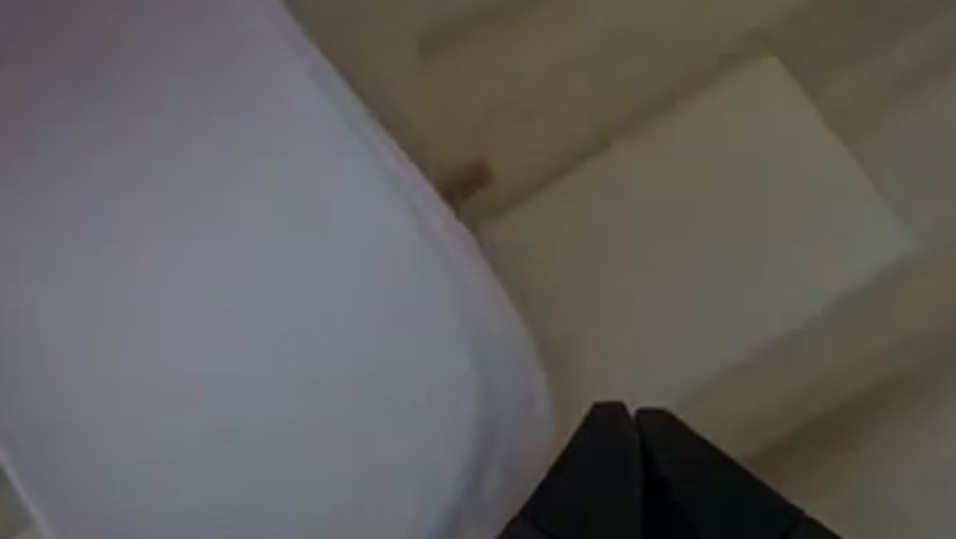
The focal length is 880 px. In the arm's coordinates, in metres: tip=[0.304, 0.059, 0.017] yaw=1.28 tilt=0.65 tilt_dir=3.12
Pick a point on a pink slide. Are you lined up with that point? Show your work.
Pink slide: at (12, 76)
Where the gripper would land, going straight down: (654, 475)
Offset right in the image ≈ -0.119 m
Offset up in the image ≈ 0.075 m
Image right, in the arm's axes = (cos(yaw), sin(yaw)) = (cos(1.28), sin(1.28)) = (0.287, 0.958)
Image up, in the arm's axes = (-sin(yaw), cos(yaw)) = (-0.958, 0.287)
Move = offset right * image right + offset up * image up = -0.119 * (0.287, 0.958) + 0.075 * (-0.958, 0.287) = (-0.106, -0.092) m
Goal = tip + move = (0.304, 0.059) + (-0.106, -0.092) = (0.198, -0.033) m
Length of the move = sqrt((-0.106)^2 + (-0.092)^2) = 0.140 m
Lined up (within 0.02 m)? 0.140 >= 0.02, so no
